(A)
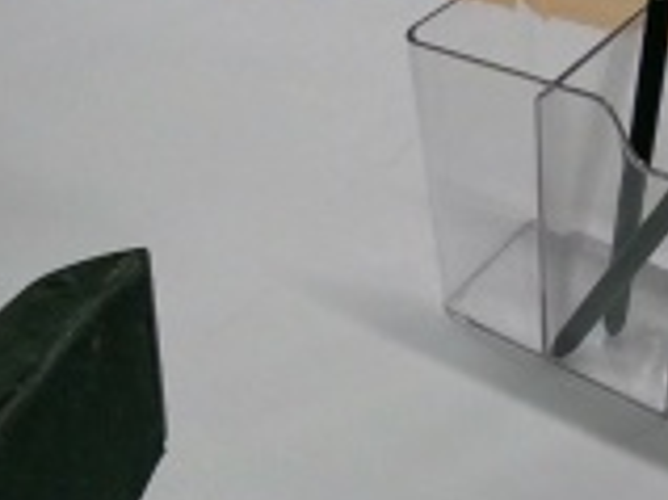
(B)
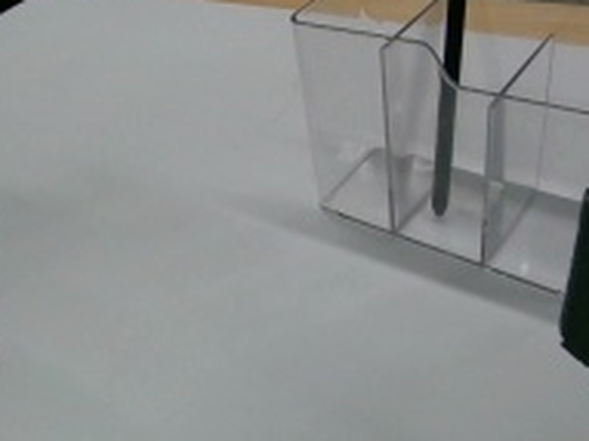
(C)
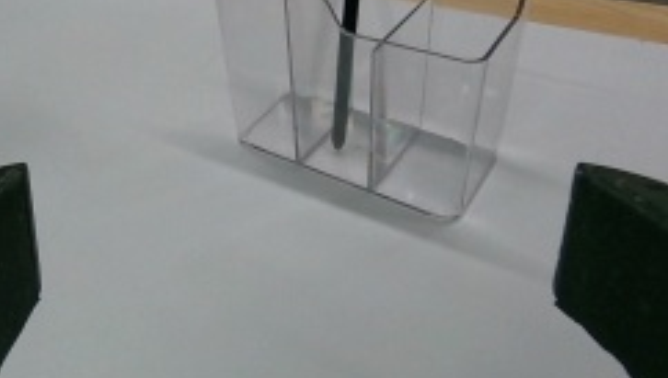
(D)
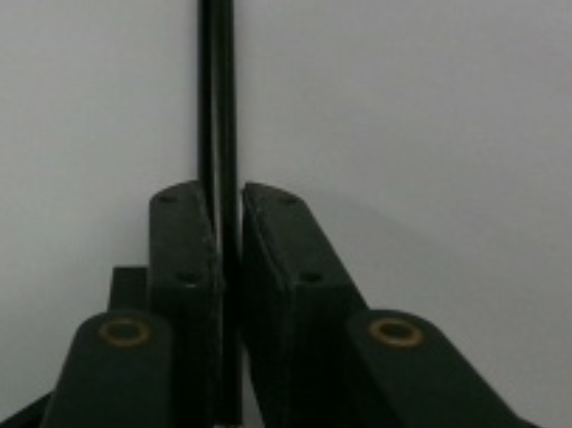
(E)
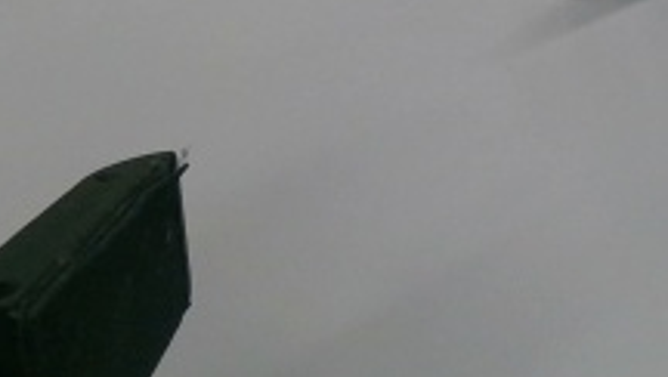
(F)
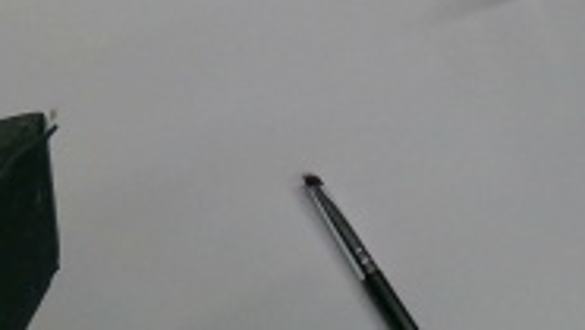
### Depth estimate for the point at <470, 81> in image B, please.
12 inches

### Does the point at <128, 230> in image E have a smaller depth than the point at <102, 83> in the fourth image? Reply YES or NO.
YES

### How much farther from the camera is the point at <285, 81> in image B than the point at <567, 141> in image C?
4 inches

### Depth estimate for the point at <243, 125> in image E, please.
11 inches

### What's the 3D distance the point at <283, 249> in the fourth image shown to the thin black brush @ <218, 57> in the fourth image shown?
2 inches

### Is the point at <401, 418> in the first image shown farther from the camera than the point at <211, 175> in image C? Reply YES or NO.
NO

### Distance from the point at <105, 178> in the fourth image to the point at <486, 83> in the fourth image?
3 inches

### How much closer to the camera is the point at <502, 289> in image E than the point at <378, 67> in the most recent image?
4 inches

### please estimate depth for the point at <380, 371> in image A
11 inches

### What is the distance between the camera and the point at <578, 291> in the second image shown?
4 inches

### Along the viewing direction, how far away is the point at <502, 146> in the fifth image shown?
10 inches

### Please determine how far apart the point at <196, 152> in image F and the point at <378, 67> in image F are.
4 inches

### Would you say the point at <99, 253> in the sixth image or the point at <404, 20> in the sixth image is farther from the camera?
the point at <404, 20> in the sixth image

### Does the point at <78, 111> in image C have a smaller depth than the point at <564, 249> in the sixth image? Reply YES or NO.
NO

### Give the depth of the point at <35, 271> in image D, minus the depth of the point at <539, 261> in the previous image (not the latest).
-5 inches

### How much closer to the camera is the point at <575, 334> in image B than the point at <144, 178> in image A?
11 inches

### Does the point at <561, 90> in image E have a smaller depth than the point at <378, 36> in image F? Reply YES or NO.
YES

